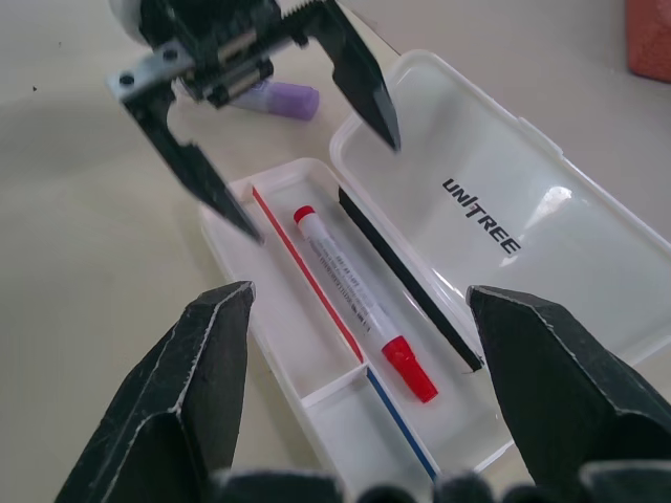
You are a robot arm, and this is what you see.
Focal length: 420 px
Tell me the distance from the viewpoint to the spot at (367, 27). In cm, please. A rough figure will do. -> Looks like 39 cm.
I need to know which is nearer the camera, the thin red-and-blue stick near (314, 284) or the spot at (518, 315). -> Going with the spot at (518, 315).
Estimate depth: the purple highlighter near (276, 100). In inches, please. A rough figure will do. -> Looks like 12 in.
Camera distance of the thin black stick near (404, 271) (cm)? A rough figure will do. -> Roughly 24 cm from the viewpoint.
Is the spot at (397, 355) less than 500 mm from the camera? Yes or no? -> Yes
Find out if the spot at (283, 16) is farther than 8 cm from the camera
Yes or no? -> Yes
